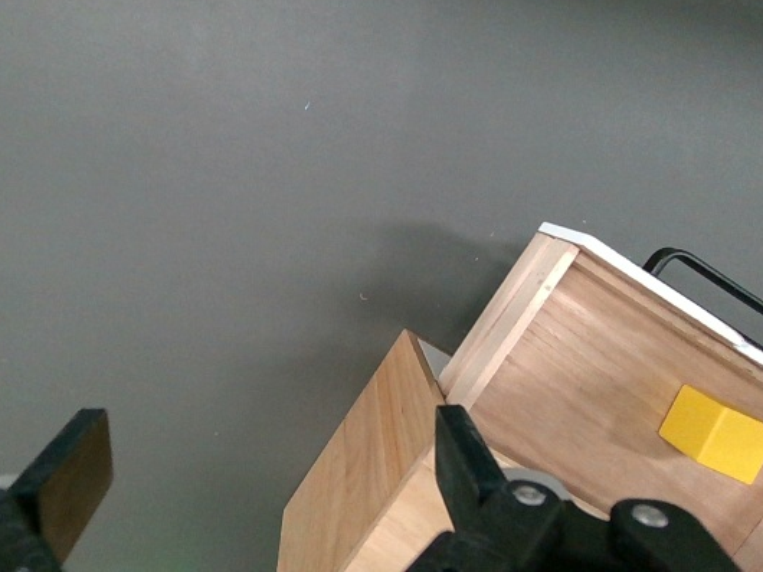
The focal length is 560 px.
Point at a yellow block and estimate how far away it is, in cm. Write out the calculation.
Location: (719, 435)
Edges: (702, 464), (730, 408)
Span in pixels = √((730 − 702)² + (464 − 408)²) = 63 px
Actual span ≈ 4.9 cm
Depth = focal length × actual span ÷ span in pixels = 560 × 4.9 ÷ 63 = 43.6 cm
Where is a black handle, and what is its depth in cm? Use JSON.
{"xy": [665, 255], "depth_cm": 41.8}
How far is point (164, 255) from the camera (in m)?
0.583
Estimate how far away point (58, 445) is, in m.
0.129
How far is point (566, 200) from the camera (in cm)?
56.2
